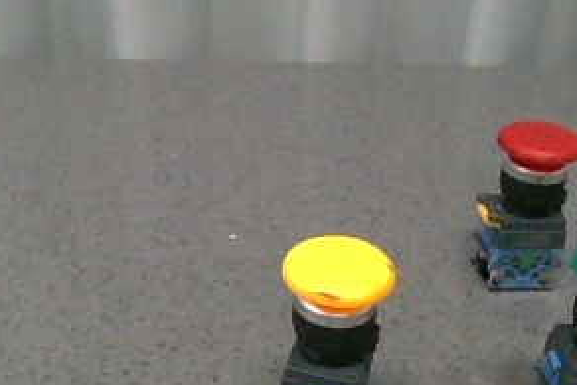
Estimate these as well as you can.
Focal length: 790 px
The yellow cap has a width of 1.5 inches.
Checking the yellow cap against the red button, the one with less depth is the yellow cap.
